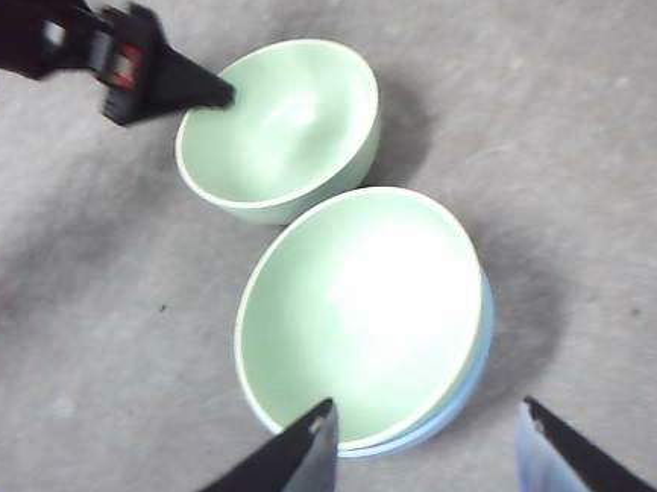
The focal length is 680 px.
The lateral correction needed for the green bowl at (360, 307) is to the left.
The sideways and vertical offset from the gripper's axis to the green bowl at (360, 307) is 0.04 m to the left and 0.09 m down.
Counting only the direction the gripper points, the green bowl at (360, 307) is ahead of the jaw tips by 0.25 m.
